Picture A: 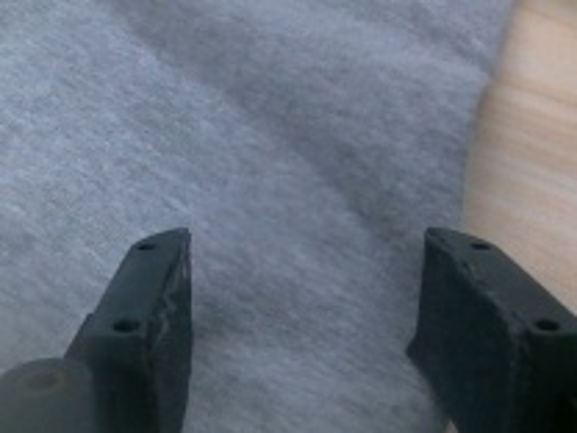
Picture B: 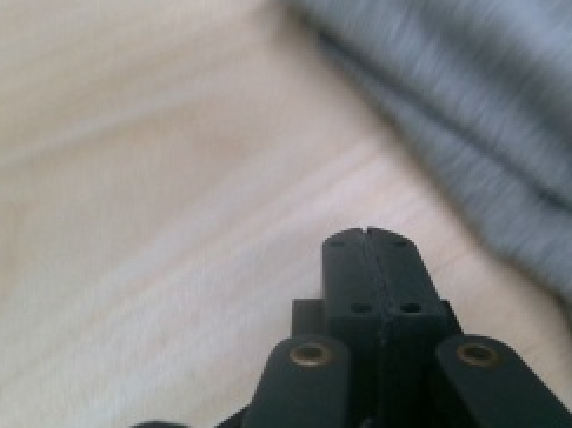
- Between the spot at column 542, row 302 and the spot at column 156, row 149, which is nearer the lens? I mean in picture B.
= spot at column 542, row 302
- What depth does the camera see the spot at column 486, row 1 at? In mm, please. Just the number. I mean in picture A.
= 155
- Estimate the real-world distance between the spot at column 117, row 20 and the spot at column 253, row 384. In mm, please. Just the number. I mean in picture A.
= 106
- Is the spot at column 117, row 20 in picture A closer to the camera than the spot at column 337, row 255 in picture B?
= No
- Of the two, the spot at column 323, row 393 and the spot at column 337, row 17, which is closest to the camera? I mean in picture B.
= spot at column 323, row 393
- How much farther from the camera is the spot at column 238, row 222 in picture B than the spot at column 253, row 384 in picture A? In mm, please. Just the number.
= 29
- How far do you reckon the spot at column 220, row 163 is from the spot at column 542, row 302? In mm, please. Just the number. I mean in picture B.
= 79
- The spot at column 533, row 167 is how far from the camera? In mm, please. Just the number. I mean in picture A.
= 135
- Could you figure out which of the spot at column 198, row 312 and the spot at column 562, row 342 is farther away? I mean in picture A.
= spot at column 198, row 312
